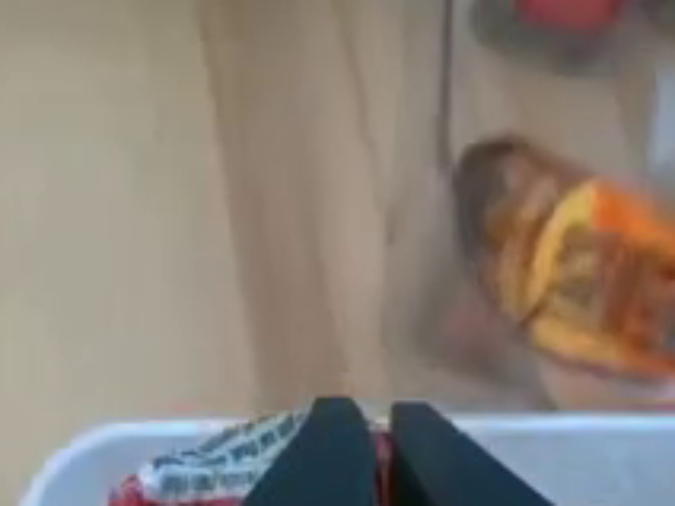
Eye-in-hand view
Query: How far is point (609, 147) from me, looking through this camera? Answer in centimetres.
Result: Around 36.5 cm
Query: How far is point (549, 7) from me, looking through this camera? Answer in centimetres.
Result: Around 34.6 cm
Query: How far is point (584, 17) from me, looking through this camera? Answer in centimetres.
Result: Around 34.5 cm
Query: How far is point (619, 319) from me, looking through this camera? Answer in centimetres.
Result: Around 32.0 cm
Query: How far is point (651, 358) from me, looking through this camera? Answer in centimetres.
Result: Around 31.6 cm
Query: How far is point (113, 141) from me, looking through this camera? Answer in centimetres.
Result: Around 32.9 cm
